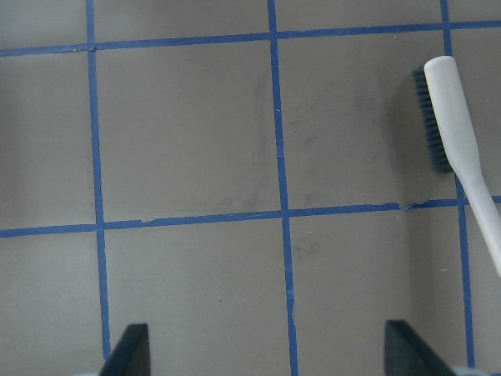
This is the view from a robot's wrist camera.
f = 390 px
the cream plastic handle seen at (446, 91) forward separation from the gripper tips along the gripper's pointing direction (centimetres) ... 32
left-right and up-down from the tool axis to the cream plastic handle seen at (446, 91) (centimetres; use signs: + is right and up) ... [+24, +15]
